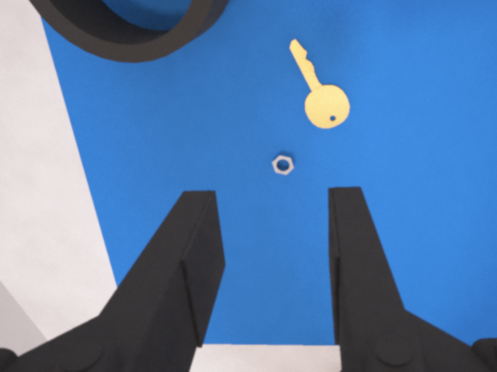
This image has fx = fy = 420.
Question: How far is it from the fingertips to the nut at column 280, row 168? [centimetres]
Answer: Around 17.9 centimetres to the nut at column 280, row 168.

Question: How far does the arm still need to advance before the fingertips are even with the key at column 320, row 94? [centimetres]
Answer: 16.7 centimetres from the fingertips.

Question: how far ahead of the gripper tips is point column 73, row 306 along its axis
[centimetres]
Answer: 18.2 centimetres along the approach axis.

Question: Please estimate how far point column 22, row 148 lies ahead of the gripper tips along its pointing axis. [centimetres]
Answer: About 17.7 centimetres, forward only.

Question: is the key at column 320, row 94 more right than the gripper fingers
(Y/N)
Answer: Y

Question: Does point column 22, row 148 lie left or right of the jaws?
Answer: Left!

